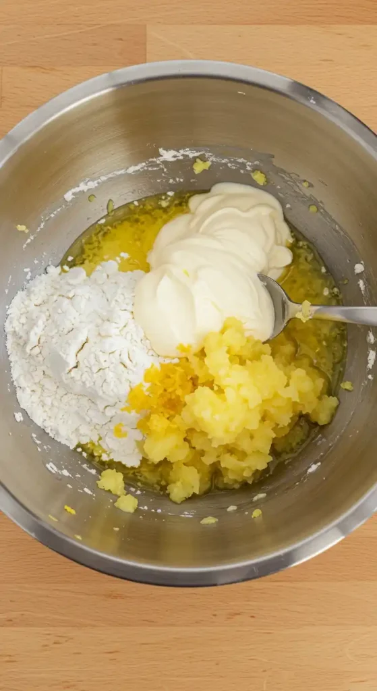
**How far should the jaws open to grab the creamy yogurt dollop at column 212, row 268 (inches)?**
Something like 3.0 inches.

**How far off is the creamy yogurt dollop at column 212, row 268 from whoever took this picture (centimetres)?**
Maybe 49.0 centimetres.

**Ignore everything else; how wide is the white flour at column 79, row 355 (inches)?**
Approximately 3.0 inches.

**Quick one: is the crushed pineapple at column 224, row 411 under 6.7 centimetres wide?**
No.

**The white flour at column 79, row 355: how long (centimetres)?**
Roughly 10.7 centimetres at its longest.

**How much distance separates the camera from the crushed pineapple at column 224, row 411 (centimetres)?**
That's 46.5 centimetres.

